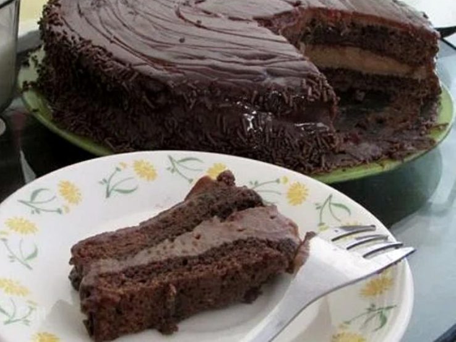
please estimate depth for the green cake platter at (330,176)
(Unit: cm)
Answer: 69.5 centimeters
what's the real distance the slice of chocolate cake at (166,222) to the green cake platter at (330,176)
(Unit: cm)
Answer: 13.7 centimeters
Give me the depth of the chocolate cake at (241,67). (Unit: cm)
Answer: 71.3 centimeters
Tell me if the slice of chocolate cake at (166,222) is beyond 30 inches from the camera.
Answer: no
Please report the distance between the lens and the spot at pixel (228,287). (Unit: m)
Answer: 0.569 meters
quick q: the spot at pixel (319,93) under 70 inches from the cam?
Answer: yes
